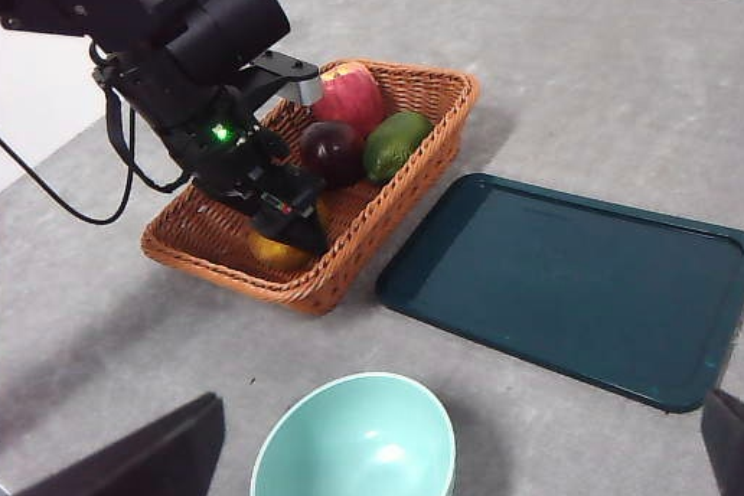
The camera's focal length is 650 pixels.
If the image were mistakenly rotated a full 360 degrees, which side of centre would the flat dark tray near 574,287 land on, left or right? right
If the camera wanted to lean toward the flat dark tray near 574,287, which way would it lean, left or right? right
